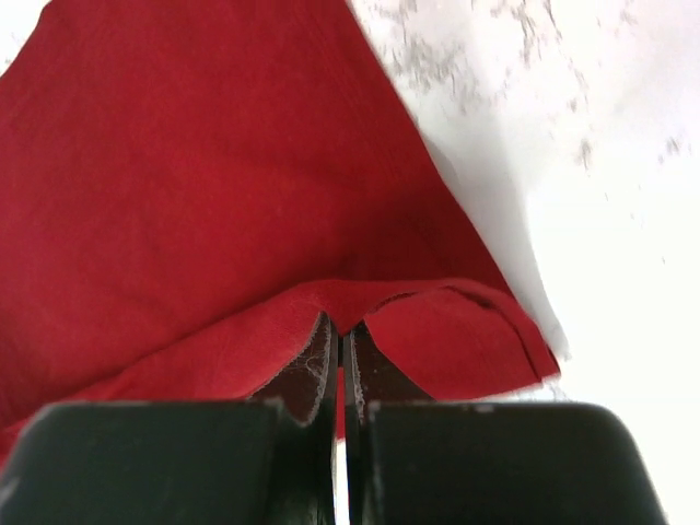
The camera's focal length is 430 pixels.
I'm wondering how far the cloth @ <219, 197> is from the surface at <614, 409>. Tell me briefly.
Straight line: 9.6 inches.

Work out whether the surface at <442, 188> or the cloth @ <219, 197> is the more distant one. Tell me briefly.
It would be the cloth @ <219, 197>.

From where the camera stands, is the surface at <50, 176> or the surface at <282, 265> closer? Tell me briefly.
The surface at <282, 265> is closer.

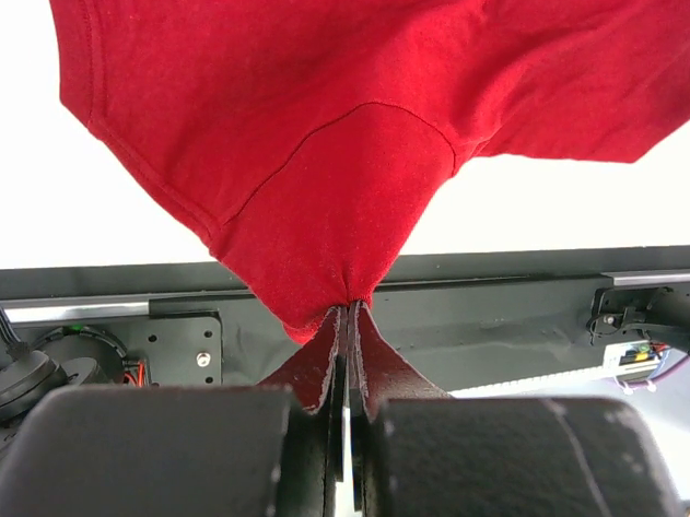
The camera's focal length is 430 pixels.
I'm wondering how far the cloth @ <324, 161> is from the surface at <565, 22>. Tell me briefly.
Straight line: 10.9 inches.

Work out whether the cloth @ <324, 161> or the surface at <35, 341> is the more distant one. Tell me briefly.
It would be the surface at <35, 341>.

